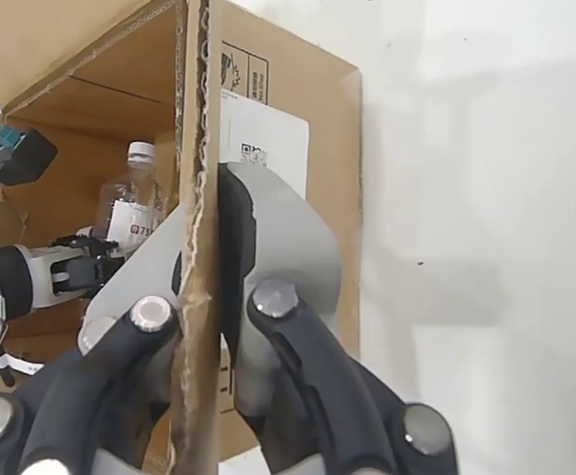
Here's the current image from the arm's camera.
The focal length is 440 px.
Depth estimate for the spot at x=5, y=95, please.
roughly 35.8 cm

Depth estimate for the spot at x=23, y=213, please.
roughly 39.3 cm

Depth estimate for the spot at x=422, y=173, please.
roughly 29.2 cm

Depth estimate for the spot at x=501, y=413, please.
roughly 26.5 cm

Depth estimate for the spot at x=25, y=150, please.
roughly 31.0 cm

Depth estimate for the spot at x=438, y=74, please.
roughly 28.4 cm

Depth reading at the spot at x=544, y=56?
roughly 24.6 cm

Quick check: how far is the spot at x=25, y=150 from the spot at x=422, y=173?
roughly 29.3 cm

